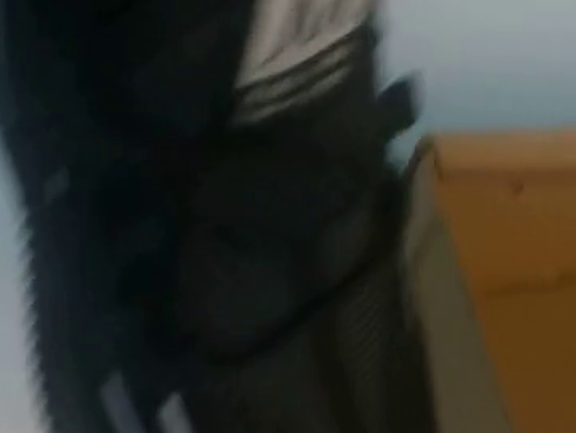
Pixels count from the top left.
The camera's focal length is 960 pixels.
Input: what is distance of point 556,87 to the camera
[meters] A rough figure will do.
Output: approx. 0.54 meters
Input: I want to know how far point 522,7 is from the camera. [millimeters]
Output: approx. 572 millimeters
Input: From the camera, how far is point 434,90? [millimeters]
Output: approx. 526 millimeters
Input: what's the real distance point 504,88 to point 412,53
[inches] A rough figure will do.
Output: approx. 2 inches
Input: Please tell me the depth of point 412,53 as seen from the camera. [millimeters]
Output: approx. 540 millimeters
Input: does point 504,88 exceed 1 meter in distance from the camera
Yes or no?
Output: no
